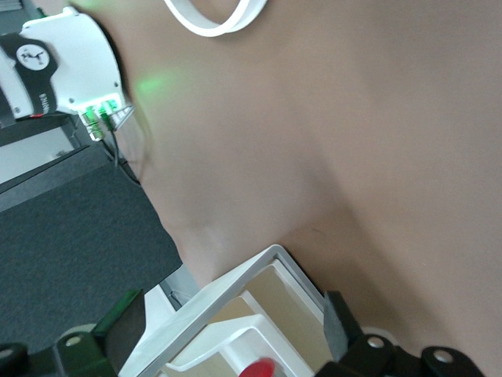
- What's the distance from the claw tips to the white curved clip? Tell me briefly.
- The gap is 25 centimeters.
